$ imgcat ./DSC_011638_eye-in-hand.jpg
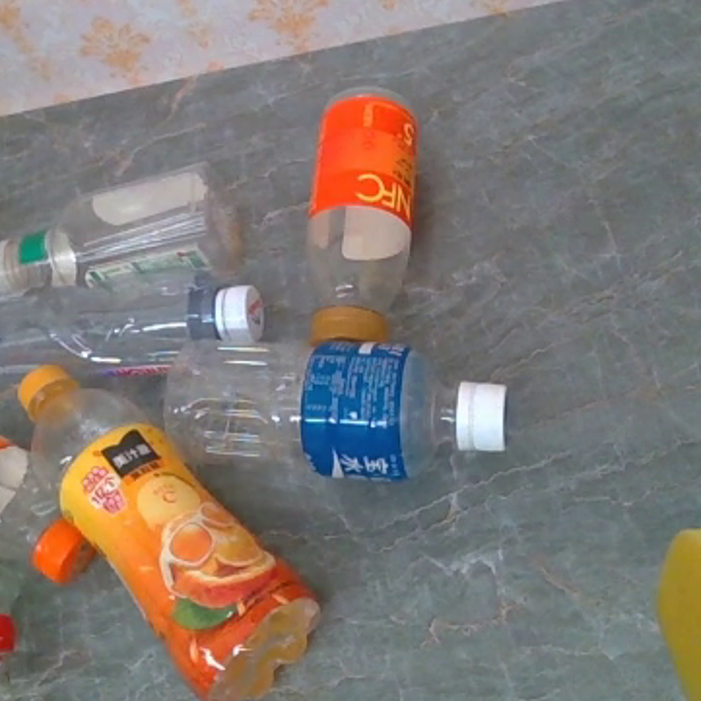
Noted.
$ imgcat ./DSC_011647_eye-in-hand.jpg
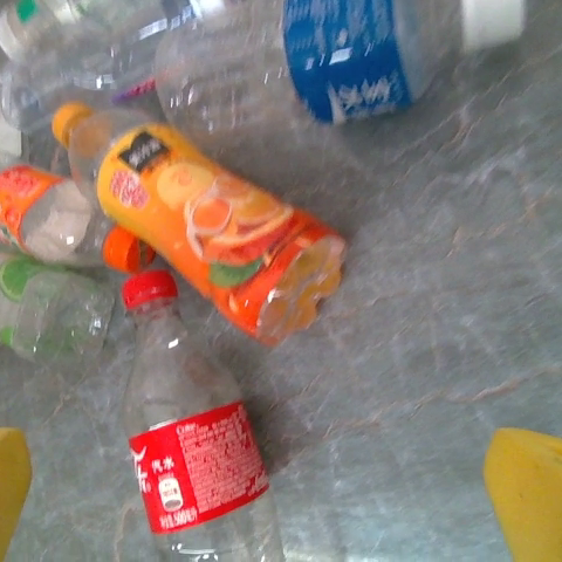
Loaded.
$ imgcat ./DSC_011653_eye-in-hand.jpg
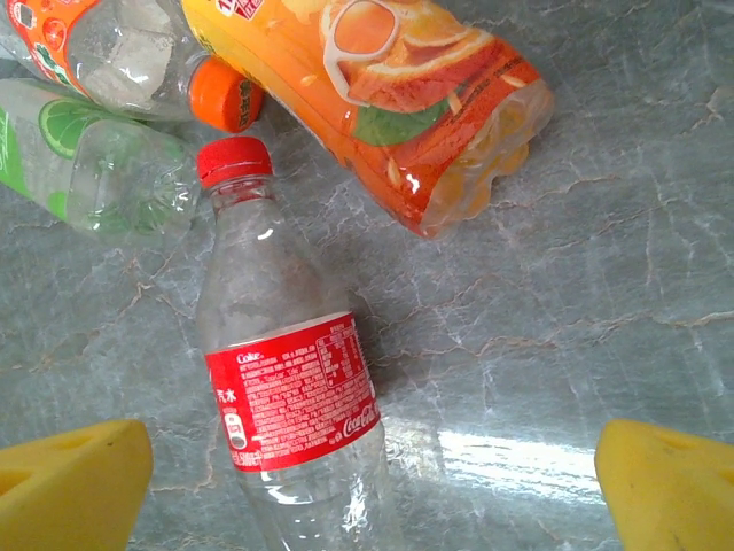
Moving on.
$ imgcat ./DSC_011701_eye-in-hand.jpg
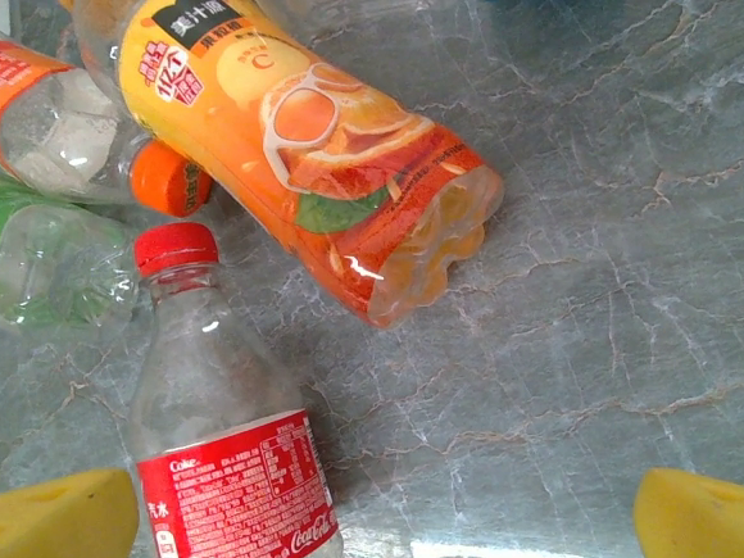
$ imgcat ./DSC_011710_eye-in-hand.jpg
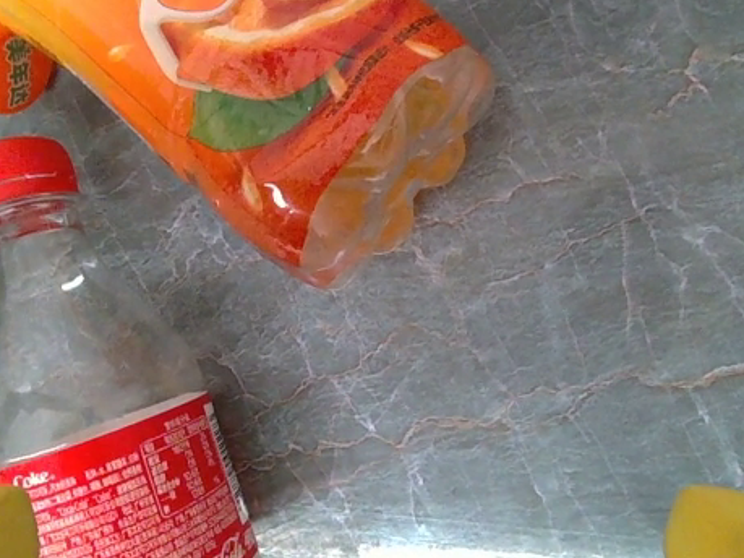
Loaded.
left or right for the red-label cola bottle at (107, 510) left
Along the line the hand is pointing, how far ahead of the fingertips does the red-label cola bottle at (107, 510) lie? 4 cm
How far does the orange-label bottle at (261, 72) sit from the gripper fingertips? 8 cm
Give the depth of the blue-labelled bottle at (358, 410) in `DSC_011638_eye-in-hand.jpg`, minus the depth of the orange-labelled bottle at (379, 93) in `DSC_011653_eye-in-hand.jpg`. 21 cm
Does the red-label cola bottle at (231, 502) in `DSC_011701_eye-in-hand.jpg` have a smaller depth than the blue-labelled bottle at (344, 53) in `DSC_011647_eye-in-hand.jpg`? yes
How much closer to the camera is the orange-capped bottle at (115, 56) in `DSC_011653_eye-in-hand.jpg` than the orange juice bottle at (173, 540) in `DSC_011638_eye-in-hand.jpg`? 14 cm
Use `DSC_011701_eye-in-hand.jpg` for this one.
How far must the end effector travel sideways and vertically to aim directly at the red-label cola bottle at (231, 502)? 5 cm left, 5 cm down
